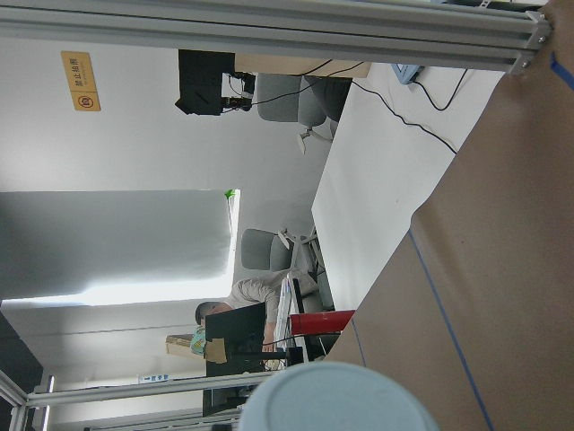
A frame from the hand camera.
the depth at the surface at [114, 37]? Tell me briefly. Around 40.0cm.
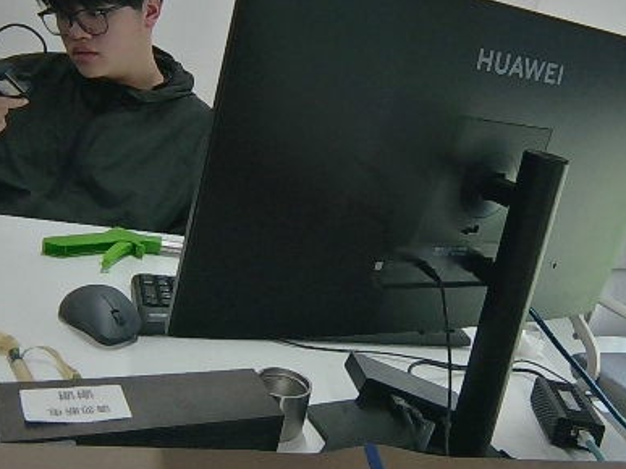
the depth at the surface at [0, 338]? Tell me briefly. Around 79.0cm.
